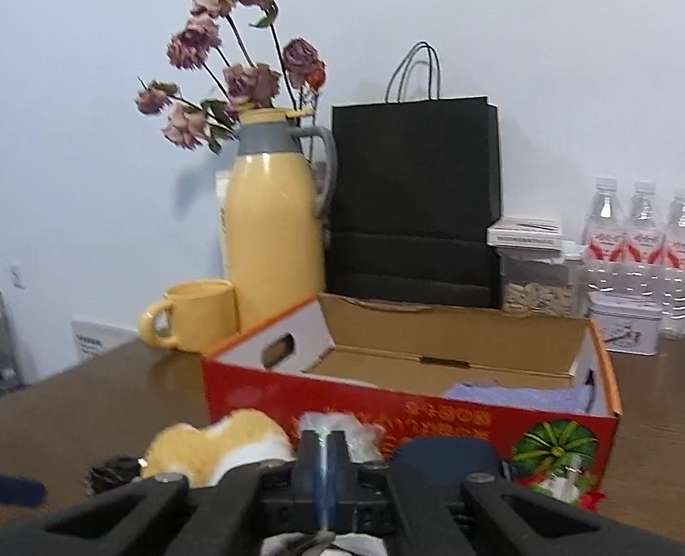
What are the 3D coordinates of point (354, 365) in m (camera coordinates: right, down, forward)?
(0.014, 0.100, 0.540)

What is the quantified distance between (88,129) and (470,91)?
3.247ft

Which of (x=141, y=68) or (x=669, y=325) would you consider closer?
(x=669, y=325)

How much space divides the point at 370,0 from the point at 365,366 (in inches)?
24.66

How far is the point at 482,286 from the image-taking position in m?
0.647

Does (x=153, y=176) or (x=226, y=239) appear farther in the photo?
(x=153, y=176)

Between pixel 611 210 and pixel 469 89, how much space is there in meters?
0.288

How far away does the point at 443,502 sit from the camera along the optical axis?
7.9cm

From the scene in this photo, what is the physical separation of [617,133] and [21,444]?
2.800 feet

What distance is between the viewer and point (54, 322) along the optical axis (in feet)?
4.560

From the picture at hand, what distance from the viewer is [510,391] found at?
42.9cm

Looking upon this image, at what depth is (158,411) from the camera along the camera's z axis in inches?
17.39

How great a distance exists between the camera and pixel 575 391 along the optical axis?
389mm

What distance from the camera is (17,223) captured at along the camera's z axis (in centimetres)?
140.1

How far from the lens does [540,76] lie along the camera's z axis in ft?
2.141

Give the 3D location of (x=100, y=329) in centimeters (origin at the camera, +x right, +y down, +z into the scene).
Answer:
(-69.7, 13.8, 125.6)

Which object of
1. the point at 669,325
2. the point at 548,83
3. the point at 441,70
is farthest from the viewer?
the point at 441,70

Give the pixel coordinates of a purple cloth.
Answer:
(519, 398)
